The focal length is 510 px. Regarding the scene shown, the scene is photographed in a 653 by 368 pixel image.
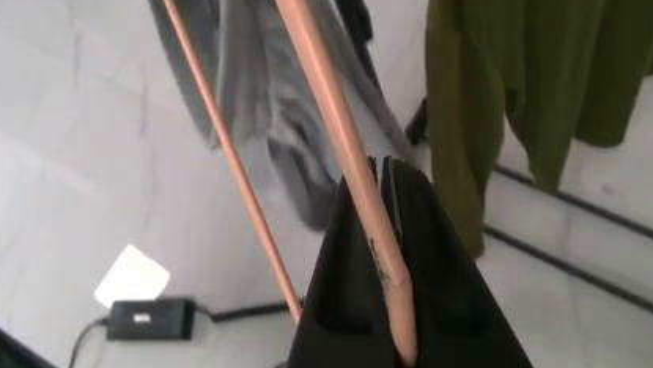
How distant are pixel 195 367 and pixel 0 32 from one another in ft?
4.653

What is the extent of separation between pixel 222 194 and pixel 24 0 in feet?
3.821

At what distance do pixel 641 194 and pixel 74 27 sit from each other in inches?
68.93

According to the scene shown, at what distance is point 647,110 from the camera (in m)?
1.129

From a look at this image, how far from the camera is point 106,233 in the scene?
4.547 feet

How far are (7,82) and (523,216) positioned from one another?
1.657 meters

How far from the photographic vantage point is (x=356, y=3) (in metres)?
0.757

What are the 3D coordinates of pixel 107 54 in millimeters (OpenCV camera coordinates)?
(-705, -419, 1640)

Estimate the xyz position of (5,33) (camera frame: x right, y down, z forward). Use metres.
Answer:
(-1.126, -0.527, 1.782)

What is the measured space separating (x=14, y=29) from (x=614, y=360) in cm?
205.2

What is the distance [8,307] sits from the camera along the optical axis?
1368 mm

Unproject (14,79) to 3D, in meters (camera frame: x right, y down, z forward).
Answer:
(-1.035, -0.348, 1.689)

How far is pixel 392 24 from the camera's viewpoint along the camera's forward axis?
1418 mm

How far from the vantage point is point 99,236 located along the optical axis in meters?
1.387

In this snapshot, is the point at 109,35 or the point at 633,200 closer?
the point at 633,200

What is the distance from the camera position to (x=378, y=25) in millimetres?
1430

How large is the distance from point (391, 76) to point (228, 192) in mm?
530

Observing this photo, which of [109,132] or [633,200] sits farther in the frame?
[109,132]

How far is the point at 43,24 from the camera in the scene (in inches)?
69.31

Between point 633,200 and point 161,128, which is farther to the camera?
point 161,128

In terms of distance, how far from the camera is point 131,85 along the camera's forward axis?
1567 mm
